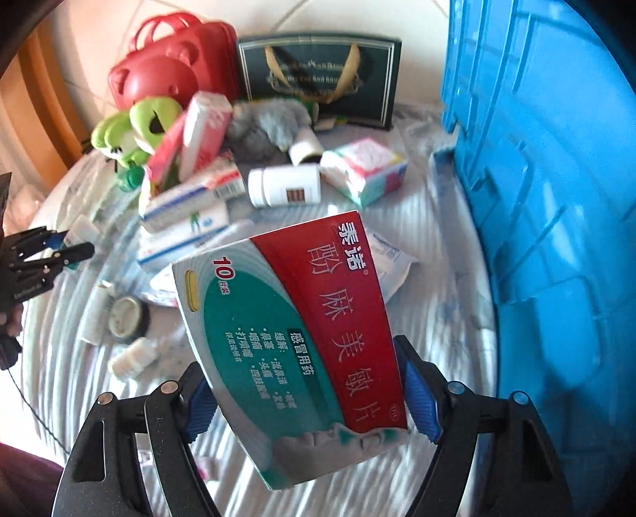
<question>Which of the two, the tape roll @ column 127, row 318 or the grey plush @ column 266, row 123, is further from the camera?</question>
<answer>The grey plush.</answer>
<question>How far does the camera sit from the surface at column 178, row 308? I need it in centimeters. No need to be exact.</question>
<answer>It's roughly 22 centimeters from the lens.</answer>
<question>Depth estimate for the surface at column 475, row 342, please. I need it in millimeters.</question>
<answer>185 millimeters or so.</answer>
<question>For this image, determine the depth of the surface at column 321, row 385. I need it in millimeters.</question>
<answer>82 millimeters from the camera.</answer>
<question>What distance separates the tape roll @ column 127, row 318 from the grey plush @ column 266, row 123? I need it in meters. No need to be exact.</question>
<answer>Approximately 0.28 meters.</answer>
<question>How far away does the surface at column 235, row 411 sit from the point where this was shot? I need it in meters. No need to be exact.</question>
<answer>The depth is 0.08 meters.</answer>
